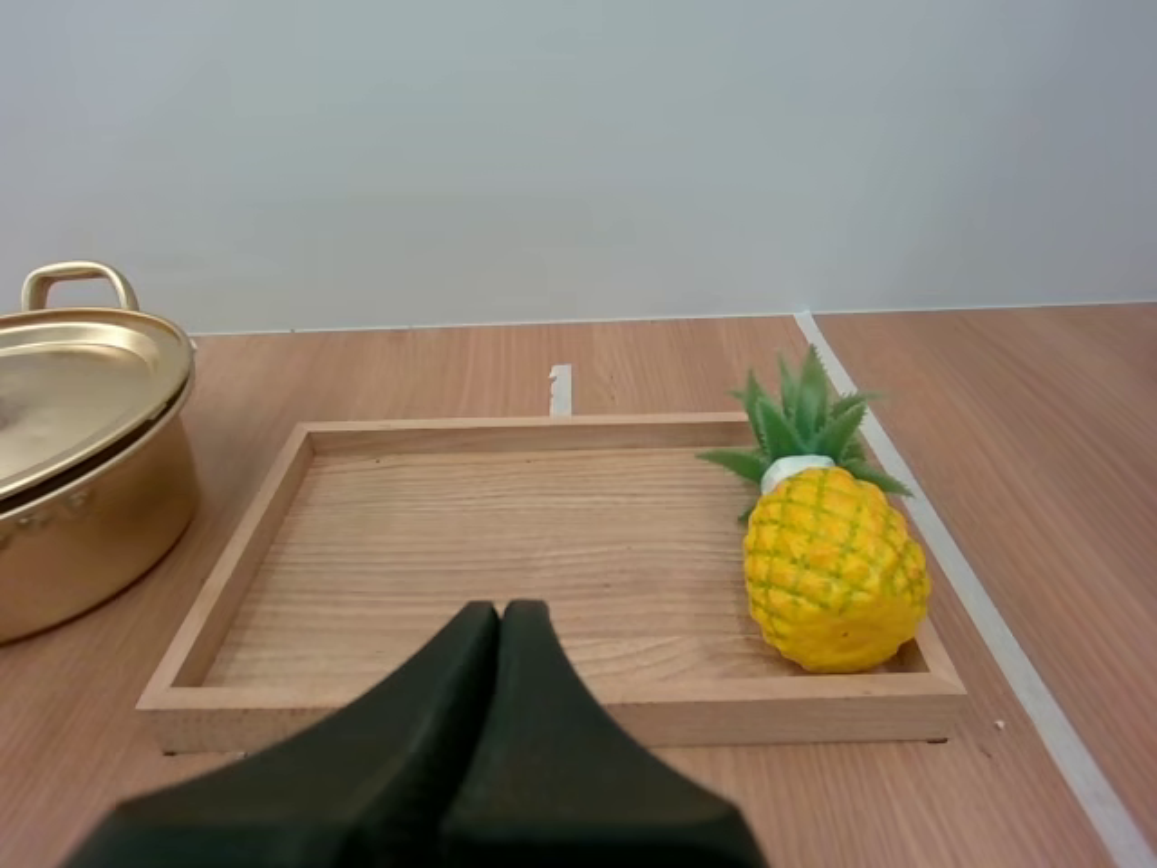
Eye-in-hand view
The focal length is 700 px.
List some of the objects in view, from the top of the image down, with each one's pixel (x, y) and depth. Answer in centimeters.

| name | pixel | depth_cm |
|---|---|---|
| gold pot lid | [75, 384] | 29.2 |
| gold metal pot | [98, 481] | 25.2 |
| wooden tray | [358, 541] | 30.0 |
| yellow toy pineapple | [836, 577] | 21.1 |

